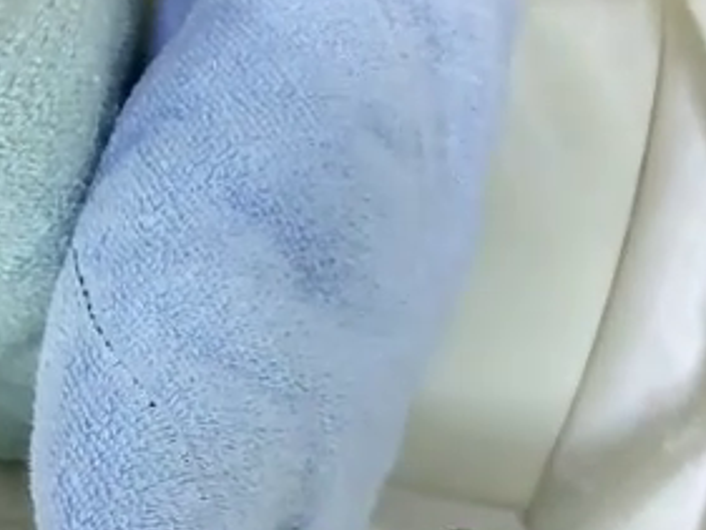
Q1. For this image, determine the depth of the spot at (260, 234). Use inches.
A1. The depth of the spot at (260, 234) is 5.4in.

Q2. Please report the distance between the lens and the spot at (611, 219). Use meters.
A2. The spot at (611, 219) has a depth from the camera of 0.271m.

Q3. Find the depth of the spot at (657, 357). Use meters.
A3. The camera is separated from the spot at (657, 357) by 0.261m.

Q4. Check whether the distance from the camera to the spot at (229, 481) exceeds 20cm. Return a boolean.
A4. False

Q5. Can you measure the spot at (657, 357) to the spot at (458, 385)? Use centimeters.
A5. The spot at (657, 357) and the spot at (458, 385) are 6.2cm apart.

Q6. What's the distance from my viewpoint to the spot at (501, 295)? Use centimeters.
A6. From where the picture was taken, the spot at (501, 295) is about 27.7cm away.

